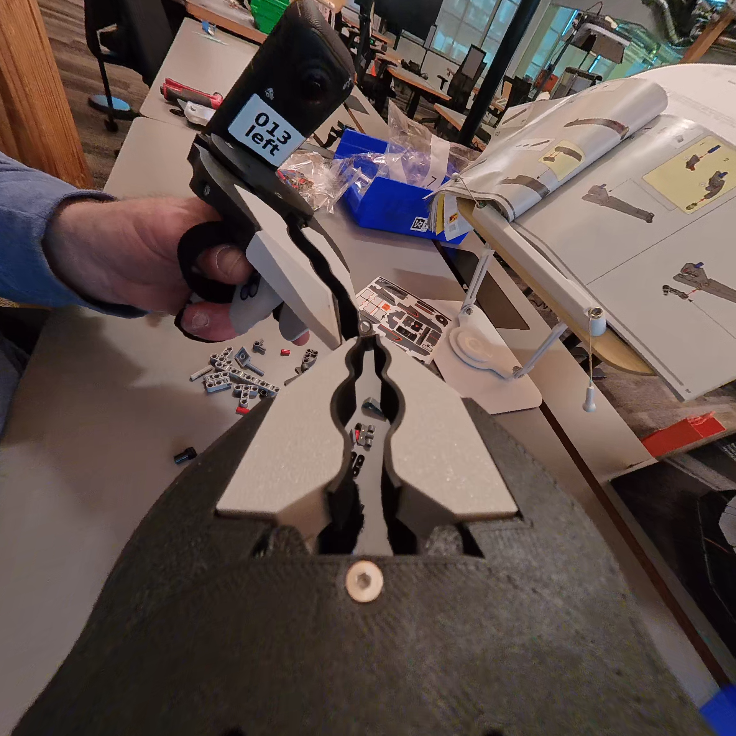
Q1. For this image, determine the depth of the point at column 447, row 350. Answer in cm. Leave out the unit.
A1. 46.9

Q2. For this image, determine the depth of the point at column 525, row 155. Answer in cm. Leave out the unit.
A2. 36.7

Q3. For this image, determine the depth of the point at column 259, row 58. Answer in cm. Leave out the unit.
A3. 16.7

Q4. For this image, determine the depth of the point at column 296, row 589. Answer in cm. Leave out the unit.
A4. 4.8

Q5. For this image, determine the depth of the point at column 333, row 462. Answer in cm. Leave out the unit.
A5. 7.4

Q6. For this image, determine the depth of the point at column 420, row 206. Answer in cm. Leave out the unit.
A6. 61.6

